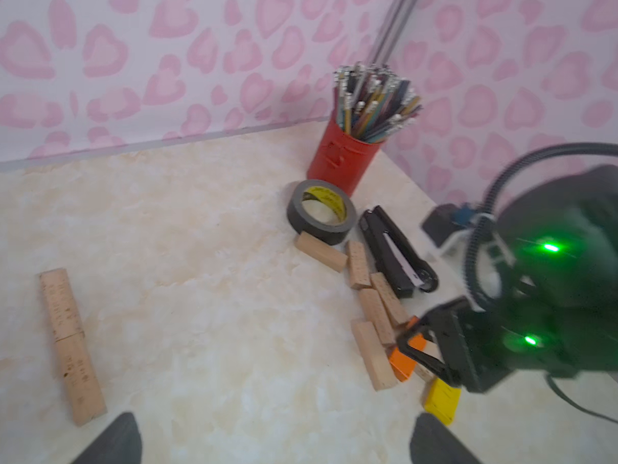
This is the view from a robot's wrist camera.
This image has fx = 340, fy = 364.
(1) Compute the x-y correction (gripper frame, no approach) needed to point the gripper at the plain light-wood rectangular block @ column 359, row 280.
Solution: 12 cm right; 18 cm down
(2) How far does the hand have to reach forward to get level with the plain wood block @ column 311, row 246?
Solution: 37 cm
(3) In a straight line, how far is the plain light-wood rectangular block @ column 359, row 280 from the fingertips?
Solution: 40 cm
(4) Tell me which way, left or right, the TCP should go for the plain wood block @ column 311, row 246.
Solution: right
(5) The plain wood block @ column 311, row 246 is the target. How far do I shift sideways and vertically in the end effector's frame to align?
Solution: 5 cm right; 15 cm down
